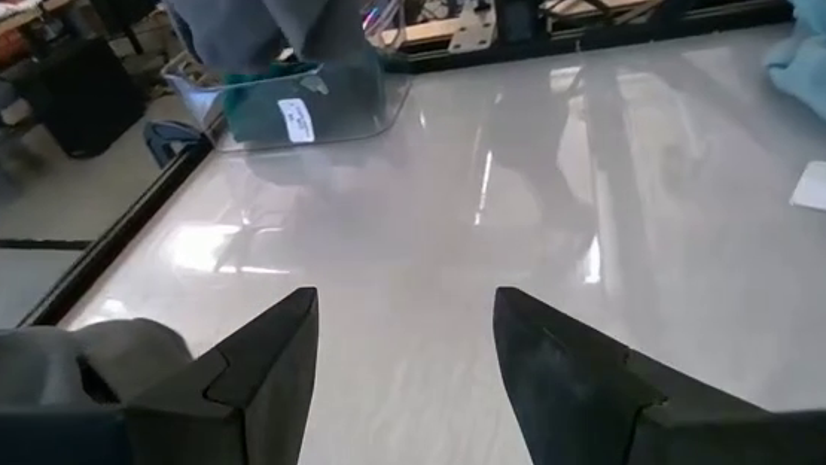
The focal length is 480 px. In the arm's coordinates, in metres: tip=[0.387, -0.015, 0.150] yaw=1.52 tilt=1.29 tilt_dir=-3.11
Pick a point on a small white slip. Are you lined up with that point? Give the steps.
Small white slip: pixel (817, 187)
Spot straight below the gripper: below the image
Error right in the image ~ 0.243 m
Error up in the image ~ 0.184 m
Image right, in the arm's axes = (cos(yaw), sin(yaw)) = (cos(1.52), sin(1.52)) = (0.051, 0.999)
Image up, in the arm's axes = (-sin(yaw), cos(yaw)) = (-0.999, 0.051)
Move = error right * image right + error up * image up = 0.243 * (0.051, 0.999) + 0.184 * (-0.999, 0.051) = (-0.171, 0.252) m
Goal = tip + move = (0.387, -0.015) + (-0.171, 0.252) = (0.216, 0.237) m
Distance to move = sqrt((-0.171)**2 + 0.252**2) = 0.305 m
Lined up (within 0.02 m)? 0.305 >= 0.02, so no
